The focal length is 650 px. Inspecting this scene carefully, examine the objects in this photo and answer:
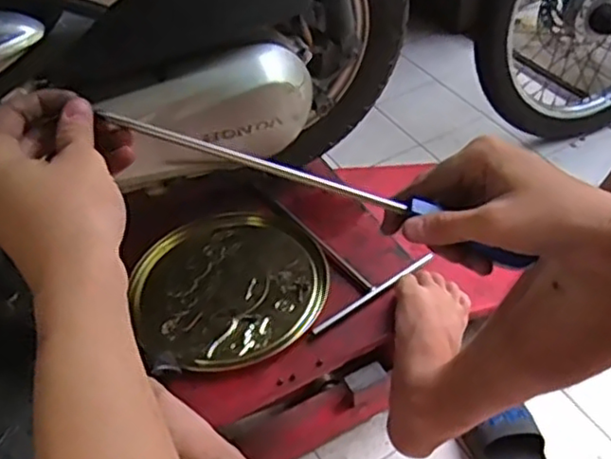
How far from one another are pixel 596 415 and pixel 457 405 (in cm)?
48.8

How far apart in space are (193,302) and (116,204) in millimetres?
542

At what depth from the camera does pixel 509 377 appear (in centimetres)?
60.7

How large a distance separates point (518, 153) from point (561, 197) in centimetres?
4.0

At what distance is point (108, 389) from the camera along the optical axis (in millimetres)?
270

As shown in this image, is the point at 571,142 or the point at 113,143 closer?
the point at 113,143

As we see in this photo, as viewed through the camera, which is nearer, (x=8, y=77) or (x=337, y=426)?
(x=8, y=77)

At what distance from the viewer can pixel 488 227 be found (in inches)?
14.63

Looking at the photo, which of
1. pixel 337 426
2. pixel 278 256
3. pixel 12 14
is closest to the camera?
pixel 12 14

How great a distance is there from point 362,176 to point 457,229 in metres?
0.98

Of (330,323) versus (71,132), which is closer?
(71,132)

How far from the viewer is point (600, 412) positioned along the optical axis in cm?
101.9

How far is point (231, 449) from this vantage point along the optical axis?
69.4 cm

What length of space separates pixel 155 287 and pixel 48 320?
0.61m

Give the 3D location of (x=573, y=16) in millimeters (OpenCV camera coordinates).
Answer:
(568, -451, 1364)

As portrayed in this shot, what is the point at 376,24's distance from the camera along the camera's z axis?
0.86 m

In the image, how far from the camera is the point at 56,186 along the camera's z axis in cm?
30.4

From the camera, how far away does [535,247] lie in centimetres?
37.2

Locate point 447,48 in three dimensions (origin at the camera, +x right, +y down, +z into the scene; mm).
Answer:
(400, -508, 1821)

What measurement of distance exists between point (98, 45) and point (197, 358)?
1.316 feet

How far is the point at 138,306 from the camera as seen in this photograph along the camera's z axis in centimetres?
85.8

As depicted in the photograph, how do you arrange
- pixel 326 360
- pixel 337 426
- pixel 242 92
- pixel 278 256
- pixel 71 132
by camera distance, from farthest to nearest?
pixel 337 426, pixel 278 256, pixel 326 360, pixel 242 92, pixel 71 132

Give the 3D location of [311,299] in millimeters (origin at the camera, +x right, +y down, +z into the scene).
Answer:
(7, 89, 837)
